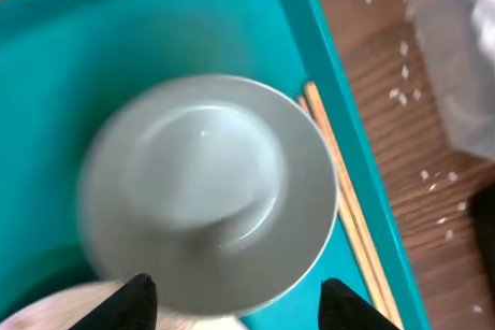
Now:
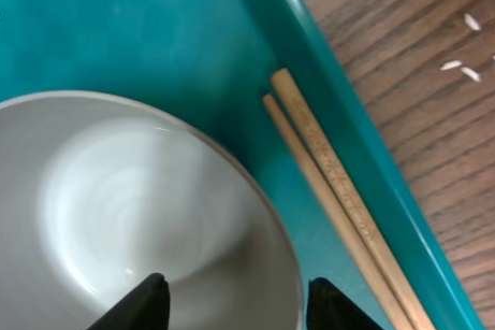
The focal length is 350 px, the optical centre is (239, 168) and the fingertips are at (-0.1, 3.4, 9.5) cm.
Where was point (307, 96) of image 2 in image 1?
[323, 100]
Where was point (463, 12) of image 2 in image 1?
[402, 64]
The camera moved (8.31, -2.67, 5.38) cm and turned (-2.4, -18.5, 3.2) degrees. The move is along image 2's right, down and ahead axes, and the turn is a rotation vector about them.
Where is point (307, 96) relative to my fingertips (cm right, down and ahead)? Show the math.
In image 1: (323, 100)
Lens distortion: small
Without the rotation = (323, 100) rotated by (2.4, 18.5, -3.2) degrees = (454, 65)
Shift in x = 454 - 307 = 147 px
Pixels from centre = 454 - 239 = 215 px
Depth = (focal length × move right - pixels from centre × move ahead) / shift = (350 × 8.31 - 215 × 5.38) / 147 = (2908.5 - 1156.7) / 147 = 1751.8 / 147 = 11.9 cm
Right of the camera = (x - centre x) × depth / focal length = (307 - 239) × 11.9 / 350 = 2.3 cm
Down from the camera = (y - centre y) × depth / focal length = (96 - 168) × 11.9 / 350 = -2.4 cm
From the fingertips = (right, down, depth) - fingertips = (2.3, -2.4, 11.9) - (-0.1, 3.4, 9.5) = (2.4, -5.8, 2.4) cm
Between the fingers? no
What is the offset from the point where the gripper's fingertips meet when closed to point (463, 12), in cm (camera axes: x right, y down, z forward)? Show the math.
In image 1: (402, 64)
Lens distortion: small
Without the rotation = (402, 64) rotated by (2.4, 18.5, -3.2) degrees = (566, 5)
Shift in x = 566 - 463 = 103 px
Pixels from centre = 566 - 239 = 327 px
Depth = (focal length × move right - pixels from centre × move ahead) / shift = (350 × 8.31 - 327 × 5.38) / 103 = (2908.5 - 1759.26) / 103 = 1149.24 / 103 = 11.2 cm
Right of the camera ≈ 7.3 cm
Down from the camera ≈ -5.1 cm
From the fingertips = (right, down, depth) - fingertips = (7.3, -5.1, 11.2) - (-0.1, 3.4, 9.5) = (7.4, -8.5, 1.7) cm
Between the fingers? no
